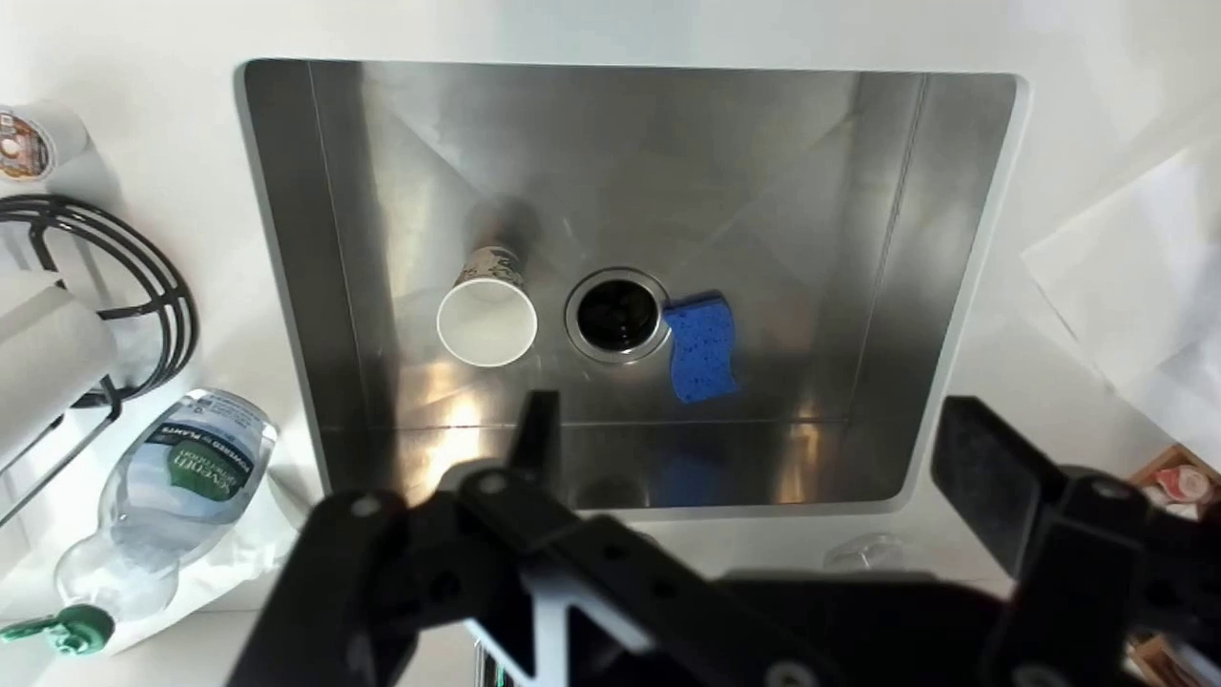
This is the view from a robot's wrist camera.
**Does a 29 mm opening suffice to grasp the blue sponge seen at (701, 318) across its width?
A. No
B. Yes**
A

**Which of the two, the cup seen at (485, 313) or the blue sponge seen at (701, 318), is further from the camera?
A. the cup
B. the blue sponge**
B

